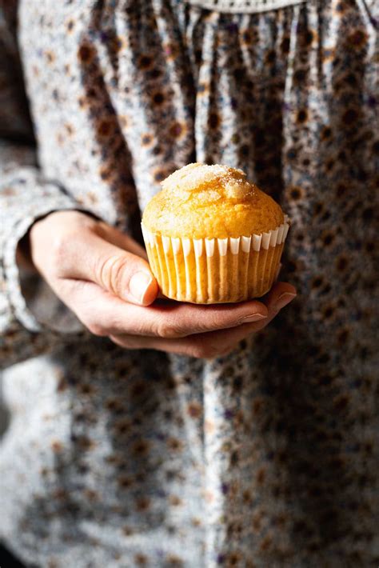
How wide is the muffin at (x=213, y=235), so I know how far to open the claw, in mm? The muffin at (x=213, y=235): about 69 mm.
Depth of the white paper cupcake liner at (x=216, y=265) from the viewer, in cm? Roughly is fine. Close to 40 cm.
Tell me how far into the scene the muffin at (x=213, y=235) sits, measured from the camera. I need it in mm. Maybe 391 mm.
